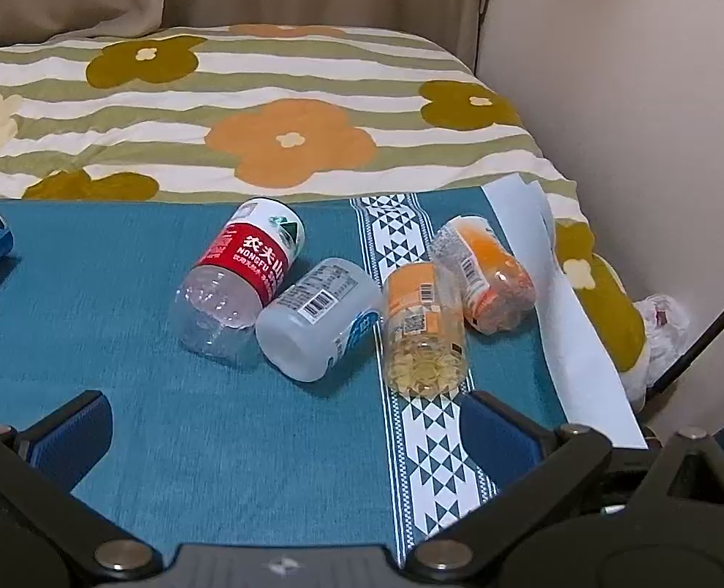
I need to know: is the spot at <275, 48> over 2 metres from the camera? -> No
